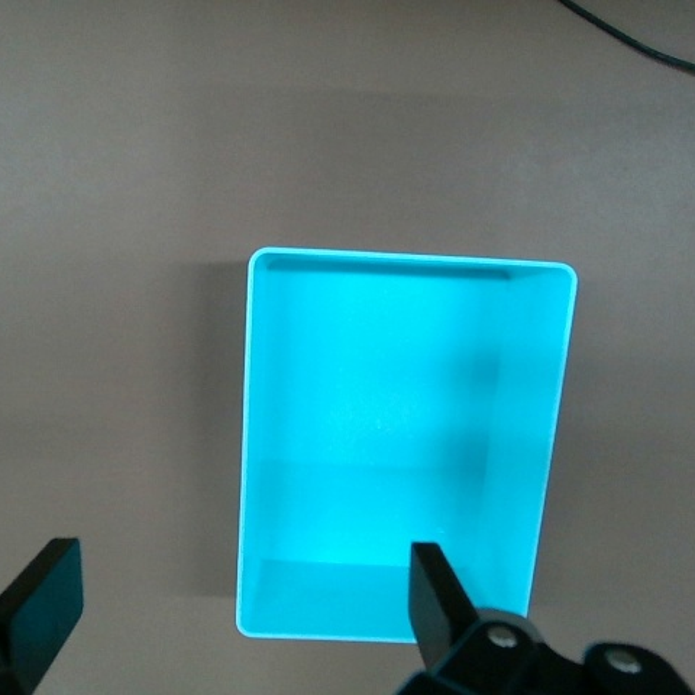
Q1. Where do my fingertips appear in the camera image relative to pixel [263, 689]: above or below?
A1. In the camera image, the fingertips are above pixel [263, 689].

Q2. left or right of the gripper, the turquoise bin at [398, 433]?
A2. Right, that's it.

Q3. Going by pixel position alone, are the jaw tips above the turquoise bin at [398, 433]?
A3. No.

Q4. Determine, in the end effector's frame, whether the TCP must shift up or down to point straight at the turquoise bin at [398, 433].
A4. Move the gripper down.

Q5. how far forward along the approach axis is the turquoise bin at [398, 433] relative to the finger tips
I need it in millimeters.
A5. Roughly 351 mm ahead of the tips.

